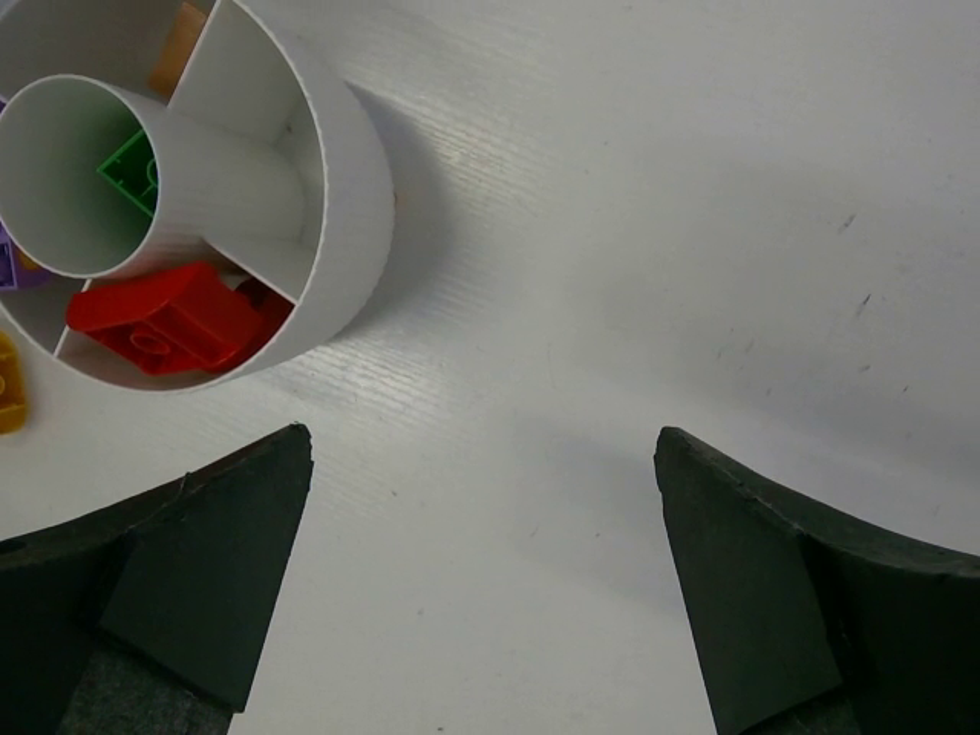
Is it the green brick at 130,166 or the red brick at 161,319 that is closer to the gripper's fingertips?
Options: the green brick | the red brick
the red brick

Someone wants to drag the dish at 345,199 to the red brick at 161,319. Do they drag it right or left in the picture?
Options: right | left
left

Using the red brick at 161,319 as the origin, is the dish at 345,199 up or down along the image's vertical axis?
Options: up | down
up

